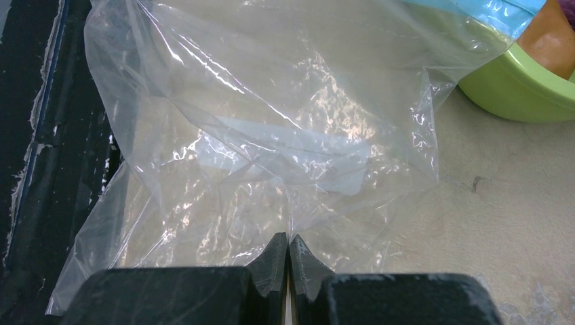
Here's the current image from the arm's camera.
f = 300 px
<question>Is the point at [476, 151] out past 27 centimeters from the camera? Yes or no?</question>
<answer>No.</answer>
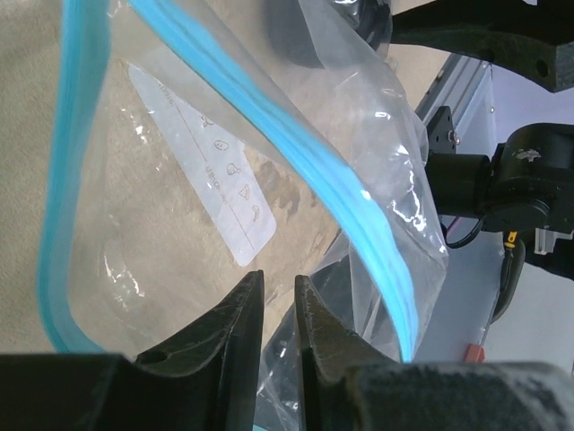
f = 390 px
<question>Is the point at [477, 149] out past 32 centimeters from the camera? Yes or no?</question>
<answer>Yes.</answer>
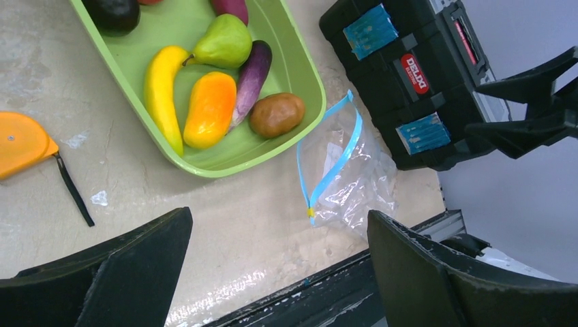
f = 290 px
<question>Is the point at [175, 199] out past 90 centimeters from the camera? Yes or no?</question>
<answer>No.</answer>
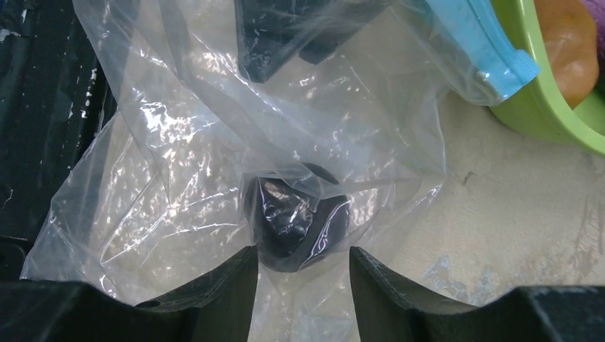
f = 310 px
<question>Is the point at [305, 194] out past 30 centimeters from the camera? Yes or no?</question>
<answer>No.</answer>
